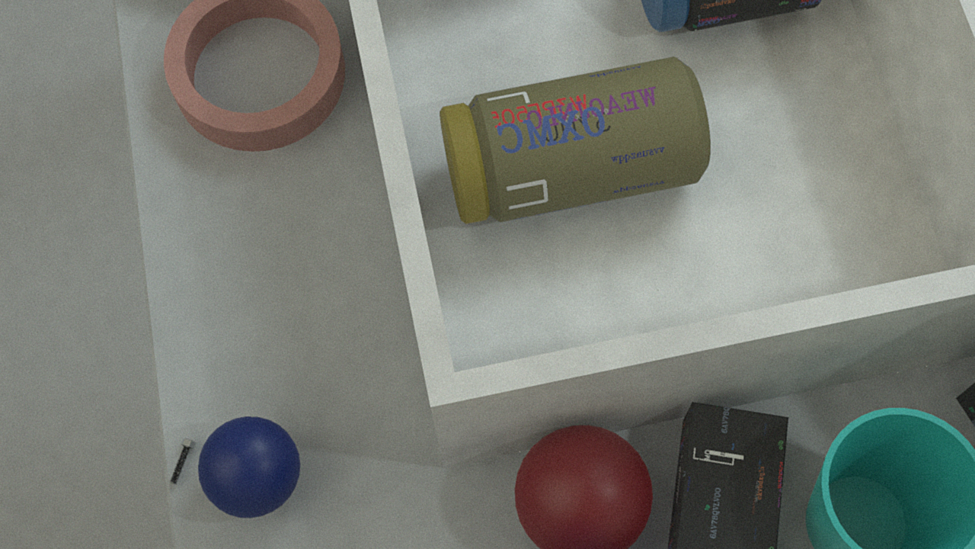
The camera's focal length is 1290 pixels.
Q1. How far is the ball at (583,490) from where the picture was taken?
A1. 594 millimeters.

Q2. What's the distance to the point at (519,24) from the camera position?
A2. 756 millimeters.

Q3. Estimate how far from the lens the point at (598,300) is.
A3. 694 millimeters.

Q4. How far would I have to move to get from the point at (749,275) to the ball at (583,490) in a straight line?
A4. 173 millimeters.

